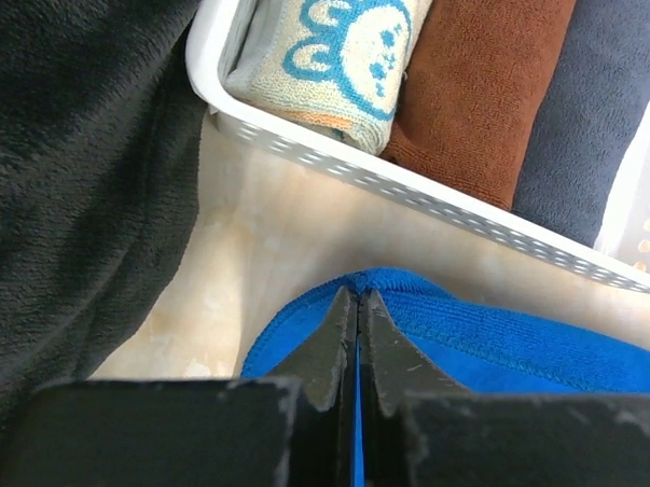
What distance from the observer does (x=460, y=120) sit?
0.202 m

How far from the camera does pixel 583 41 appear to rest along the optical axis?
228mm

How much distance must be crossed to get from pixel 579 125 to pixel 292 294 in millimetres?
169

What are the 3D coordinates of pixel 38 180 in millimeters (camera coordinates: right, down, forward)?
(-69, -15, 117)

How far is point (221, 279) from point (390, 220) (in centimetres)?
9.7

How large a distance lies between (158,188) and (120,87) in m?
0.044

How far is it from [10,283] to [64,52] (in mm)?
57

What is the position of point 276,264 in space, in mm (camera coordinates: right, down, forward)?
(-25, 11, 246)

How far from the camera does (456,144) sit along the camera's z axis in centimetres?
20.0

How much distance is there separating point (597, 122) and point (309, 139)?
153 mm

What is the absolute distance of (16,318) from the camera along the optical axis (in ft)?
0.406

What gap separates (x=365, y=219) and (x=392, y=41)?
0.100m

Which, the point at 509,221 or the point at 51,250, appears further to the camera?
the point at 509,221

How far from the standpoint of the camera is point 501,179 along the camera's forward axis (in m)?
0.203

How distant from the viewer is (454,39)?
8.20 inches

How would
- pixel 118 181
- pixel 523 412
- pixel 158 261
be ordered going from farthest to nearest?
pixel 158 261, pixel 118 181, pixel 523 412

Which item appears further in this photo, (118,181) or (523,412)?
(118,181)

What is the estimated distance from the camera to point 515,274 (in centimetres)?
28.3

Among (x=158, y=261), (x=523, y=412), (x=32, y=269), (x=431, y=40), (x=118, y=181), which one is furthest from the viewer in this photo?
(x=431, y=40)

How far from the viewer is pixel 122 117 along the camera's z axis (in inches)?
5.41

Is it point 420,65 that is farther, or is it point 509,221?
point 420,65

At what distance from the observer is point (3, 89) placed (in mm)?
100

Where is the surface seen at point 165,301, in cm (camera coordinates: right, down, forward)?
(-7.7, 2.8, 23.3)
